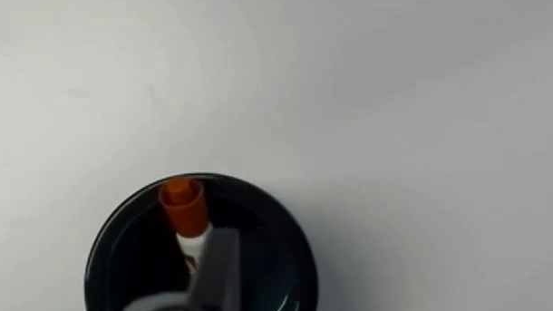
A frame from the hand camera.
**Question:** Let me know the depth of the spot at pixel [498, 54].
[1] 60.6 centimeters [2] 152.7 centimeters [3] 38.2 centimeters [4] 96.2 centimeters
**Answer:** [3]

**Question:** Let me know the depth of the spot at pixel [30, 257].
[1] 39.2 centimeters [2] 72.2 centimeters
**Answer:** [1]

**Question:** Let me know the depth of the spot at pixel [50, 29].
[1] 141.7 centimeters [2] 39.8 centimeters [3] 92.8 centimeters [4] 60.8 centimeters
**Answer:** [2]

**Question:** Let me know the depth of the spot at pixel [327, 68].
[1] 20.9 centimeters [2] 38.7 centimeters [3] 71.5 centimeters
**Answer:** [2]

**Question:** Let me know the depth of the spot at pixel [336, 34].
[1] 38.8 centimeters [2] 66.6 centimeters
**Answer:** [1]

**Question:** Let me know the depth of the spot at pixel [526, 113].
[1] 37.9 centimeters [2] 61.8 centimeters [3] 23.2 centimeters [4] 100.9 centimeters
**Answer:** [1]

